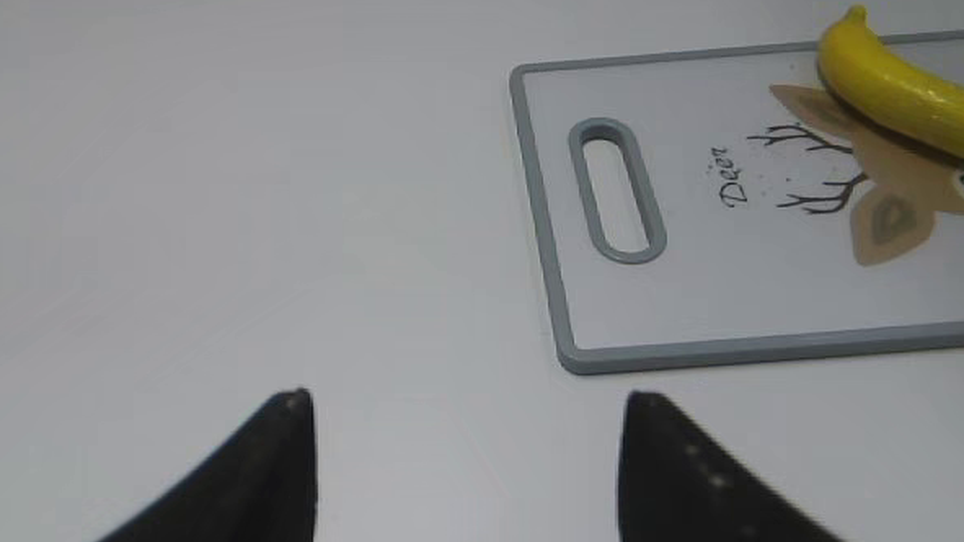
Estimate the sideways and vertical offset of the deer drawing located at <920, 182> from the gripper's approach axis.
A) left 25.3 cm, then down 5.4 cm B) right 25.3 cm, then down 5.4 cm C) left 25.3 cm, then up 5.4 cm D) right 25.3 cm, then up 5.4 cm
B) right 25.3 cm, then down 5.4 cm

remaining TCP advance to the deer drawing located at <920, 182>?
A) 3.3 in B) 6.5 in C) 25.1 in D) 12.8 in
D) 12.8 in

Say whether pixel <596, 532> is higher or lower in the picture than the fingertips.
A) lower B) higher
A) lower

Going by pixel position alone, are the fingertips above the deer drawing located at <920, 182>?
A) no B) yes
A) no

